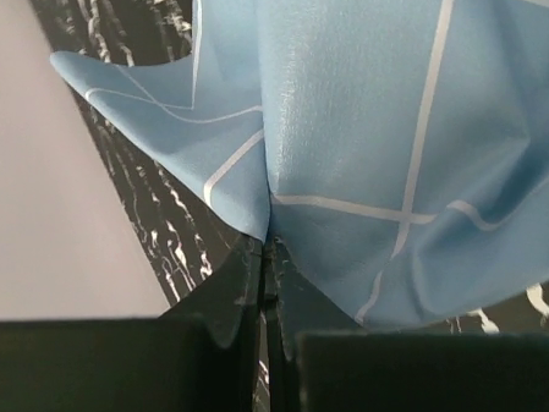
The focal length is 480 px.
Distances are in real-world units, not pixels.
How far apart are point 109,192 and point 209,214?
200 mm

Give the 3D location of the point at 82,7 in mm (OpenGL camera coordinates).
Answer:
(-195, 201, -469)

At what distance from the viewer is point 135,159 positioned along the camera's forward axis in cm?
48.0

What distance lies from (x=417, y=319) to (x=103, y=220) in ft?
1.555

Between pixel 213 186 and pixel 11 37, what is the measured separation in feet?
1.932

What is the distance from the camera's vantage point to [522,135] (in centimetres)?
16.4

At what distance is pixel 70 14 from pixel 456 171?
18.62 inches

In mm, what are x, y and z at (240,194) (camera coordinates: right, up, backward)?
(-11, 4, -147)

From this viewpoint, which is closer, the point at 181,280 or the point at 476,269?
the point at 476,269

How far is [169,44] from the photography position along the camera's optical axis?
1.240 feet

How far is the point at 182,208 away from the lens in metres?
0.440

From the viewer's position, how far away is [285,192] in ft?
0.483

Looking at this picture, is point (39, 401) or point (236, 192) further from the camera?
point (236, 192)

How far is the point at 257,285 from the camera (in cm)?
9.9

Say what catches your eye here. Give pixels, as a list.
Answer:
- blue checked mat [393, 102]

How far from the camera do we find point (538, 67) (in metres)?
0.162

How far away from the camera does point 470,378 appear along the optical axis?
1.27 inches

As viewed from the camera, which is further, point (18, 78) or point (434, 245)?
point (18, 78)
